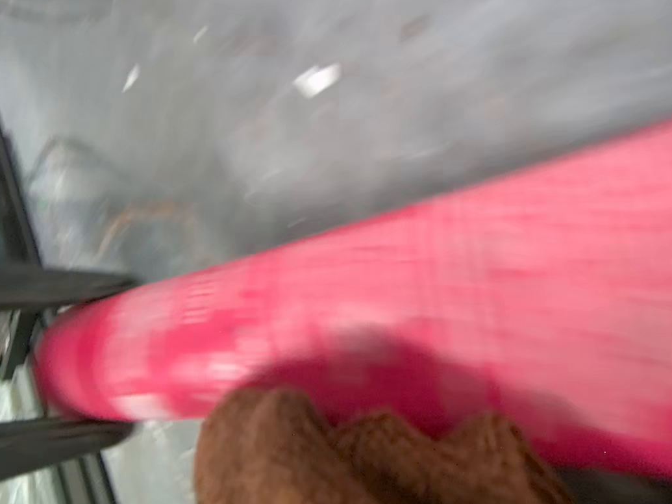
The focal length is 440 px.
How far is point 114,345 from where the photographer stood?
94 millimetres

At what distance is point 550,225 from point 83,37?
0.255 m

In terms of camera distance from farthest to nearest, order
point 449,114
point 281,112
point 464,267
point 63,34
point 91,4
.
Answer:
point 63,34, point 91,4, point 281,112, point 449,114, point 464,267

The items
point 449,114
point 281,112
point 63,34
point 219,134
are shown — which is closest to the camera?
point 449,114

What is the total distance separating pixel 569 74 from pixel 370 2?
51mm

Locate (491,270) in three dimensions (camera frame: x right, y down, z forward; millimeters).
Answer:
(22, 2, 62)

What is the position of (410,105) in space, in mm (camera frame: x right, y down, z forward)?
(17, -31, 95)

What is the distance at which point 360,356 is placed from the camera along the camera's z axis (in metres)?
0.069

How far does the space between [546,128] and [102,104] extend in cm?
20.6

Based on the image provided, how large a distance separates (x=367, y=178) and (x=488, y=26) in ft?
0.130

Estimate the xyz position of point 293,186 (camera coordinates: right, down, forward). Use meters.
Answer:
(-0.012, -0.017, 0.121)

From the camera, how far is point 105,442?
108 mm

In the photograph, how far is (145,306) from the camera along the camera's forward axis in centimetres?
9.4

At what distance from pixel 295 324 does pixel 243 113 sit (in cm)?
8.3

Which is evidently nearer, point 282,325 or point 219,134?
point 282,325

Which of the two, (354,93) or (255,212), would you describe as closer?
(354,93)

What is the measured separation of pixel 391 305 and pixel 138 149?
0.155 m

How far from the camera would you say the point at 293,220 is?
12.1cm

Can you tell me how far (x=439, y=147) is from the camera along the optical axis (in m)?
0.091

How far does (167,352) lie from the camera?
0.087 metres

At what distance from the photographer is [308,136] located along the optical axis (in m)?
0.116

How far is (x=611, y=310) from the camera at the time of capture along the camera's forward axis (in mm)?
55

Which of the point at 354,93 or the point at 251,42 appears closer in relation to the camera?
the point at 354,93
